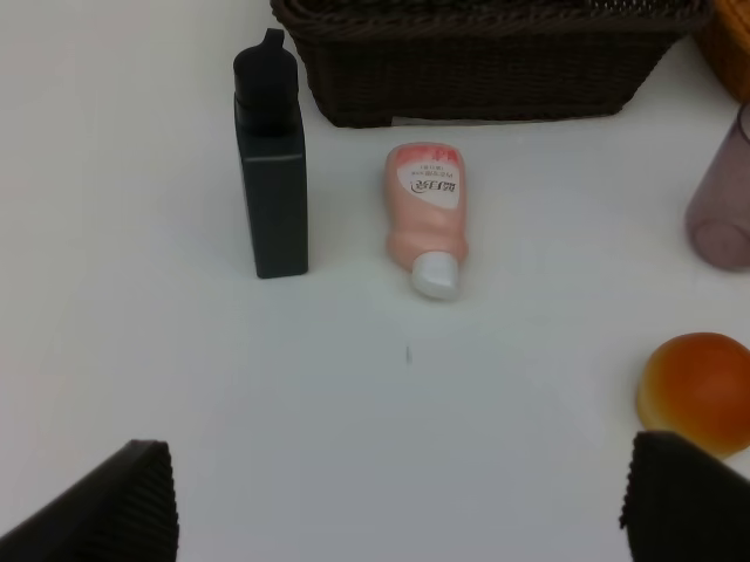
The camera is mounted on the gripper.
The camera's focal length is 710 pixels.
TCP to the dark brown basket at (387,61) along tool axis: 39.3 cm
